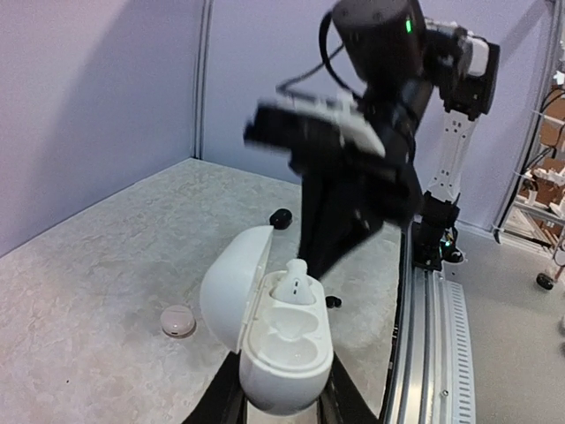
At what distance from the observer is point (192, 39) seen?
2.732 ft

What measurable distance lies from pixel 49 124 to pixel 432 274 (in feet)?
2.83

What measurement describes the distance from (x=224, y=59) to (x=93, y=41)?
1.475 feet

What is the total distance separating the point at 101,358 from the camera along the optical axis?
0.31 metres

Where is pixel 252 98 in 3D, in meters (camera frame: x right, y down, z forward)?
(-0.087, -0.342, 0.897)

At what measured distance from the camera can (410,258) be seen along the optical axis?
607mm

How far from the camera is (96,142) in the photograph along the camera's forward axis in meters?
0.63

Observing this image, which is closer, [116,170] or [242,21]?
[116,170]

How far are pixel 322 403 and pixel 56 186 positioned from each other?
70.2cm

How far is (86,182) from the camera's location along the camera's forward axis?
626mm

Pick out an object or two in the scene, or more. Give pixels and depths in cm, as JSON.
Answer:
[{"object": "white charging case", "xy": [282, 362], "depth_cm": 6.4}, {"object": "seated earbud", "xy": [294, 283], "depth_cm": 8.7}]

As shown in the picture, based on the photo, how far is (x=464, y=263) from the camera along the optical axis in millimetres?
606

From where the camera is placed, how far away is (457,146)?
48.7cm

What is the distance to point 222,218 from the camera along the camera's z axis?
66.7cm

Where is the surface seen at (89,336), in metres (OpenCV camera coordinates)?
(-0.268, 0.180, 0.339)

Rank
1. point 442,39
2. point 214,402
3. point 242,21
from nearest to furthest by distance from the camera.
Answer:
point 214,402 < point 442,39 < point 242,21

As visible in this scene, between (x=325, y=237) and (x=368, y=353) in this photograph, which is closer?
(x=325, y=237)

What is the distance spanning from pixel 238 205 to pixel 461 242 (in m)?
0.59
